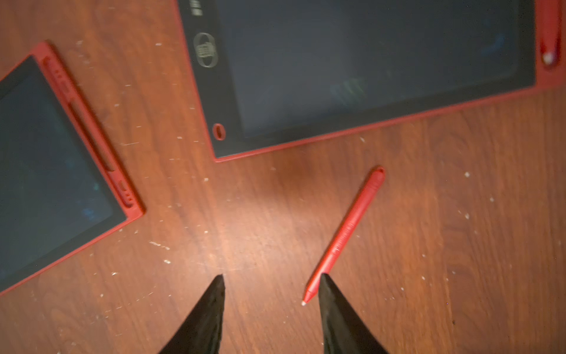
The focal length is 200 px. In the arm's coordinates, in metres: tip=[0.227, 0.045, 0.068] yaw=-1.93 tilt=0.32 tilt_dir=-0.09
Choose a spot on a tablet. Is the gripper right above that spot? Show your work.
Tablet: at (67, 196)
Going straight down, the gripper lands at: (283, 233)
Offset right in the image ≈ -0.181 m
Offset up in the image ≈ 0.022 m
Image right, in the arm's axes = (cos(yaw), sin(yaw)) = (cos(-1.93), sin(-1.93)) = (-0.352, -0.936)
Image up, in the arm's axes = (-sin(yaw), cos(yaw)) = (0.936, -0.352)
Move = offset right × image right + offset up × image up = -0.181 × (-0.352, -0.936) + 0.022 × (0.936, -0.352) = (0.084, 0.162) m
New position = tip + move = (0.227, 0.045) + (0.084, 0.162) = (0.311, 0.207) m
Distance to move = √(0.084² + 0.162²) = 0.182 m
Lined up (within 0.02 m)? 0.182 ≥ 0.02, so no
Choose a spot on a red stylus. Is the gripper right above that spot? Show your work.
Red stylus: at (376, 178)
Going straight down, the gripper lands at: (283, 233)
Offset right in the image ≈ 0.063 m
Offset up in the image ≈ 0.043 m
Image right, in the arm's axes = (cos(yaw), sin(yaw)) = (cos(-1.93), sin(-1.93)) = (-0.352, -0.936)
Image up, in the arm's axes = (-sin(yaw), cos(yaw)) = (0.936, -0.352)
Move = offset right × image right + offset up × image up = 0.063 × (-0.352, -0.936) + 0.043 × (0.936, -0.352) = (0.018, -0.074) m
New position = tip + move = (0.227, 0.045) + (0.018, -0.074) = (0.245, -0.029) m
Distance to move = √(0.018² + (-0.074)²) = 0.076 m
Lined up (within 0.02 m)? 0.076 ≥ 0.02, so no
